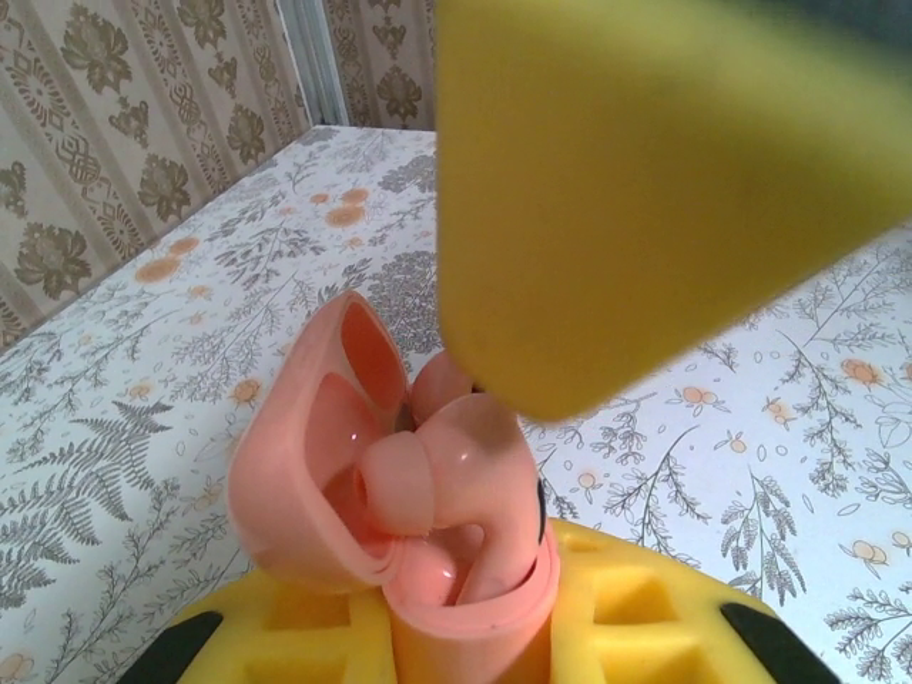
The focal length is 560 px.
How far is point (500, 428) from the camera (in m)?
0.063
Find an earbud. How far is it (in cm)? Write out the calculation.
Location: (458, 470)
Endpoints: (420, 425), (504, 594)
Size in pixels = √((504 - 420)² + (594 - 425)²) = 189 px
Actual size ≈ 2.1 cm
Depth = focal length × actual size / size in pixels = 560 × 2.1 / 189 = 6.2 cm
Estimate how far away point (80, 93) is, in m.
0.498
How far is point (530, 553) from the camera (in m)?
0.063
